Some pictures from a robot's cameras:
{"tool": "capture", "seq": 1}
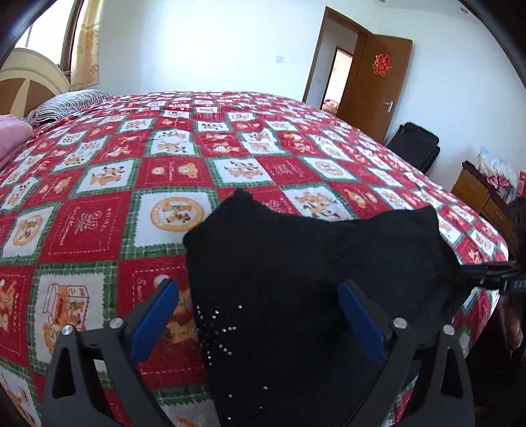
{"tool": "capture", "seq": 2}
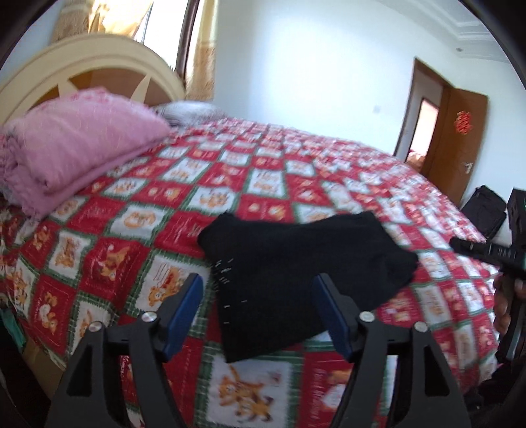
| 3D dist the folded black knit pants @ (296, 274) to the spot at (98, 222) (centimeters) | 29 |
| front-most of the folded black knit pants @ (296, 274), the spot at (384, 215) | folded black knit pants @ (296, 274) |
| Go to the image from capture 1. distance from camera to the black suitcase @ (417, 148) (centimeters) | 153 |
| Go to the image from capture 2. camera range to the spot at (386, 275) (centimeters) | 21 |
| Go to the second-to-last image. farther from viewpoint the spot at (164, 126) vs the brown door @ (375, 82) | brown door @ (375, 82) |
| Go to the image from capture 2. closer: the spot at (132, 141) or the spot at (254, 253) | spot at (254, 253) |
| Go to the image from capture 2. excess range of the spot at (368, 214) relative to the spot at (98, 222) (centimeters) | 5 |
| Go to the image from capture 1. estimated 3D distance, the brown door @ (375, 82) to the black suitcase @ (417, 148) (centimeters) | 109 |
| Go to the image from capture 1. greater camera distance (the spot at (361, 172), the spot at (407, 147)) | spot at (407, 147) |
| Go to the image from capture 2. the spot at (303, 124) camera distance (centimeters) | 210 |
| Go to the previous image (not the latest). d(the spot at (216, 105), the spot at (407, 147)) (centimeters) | 211 |
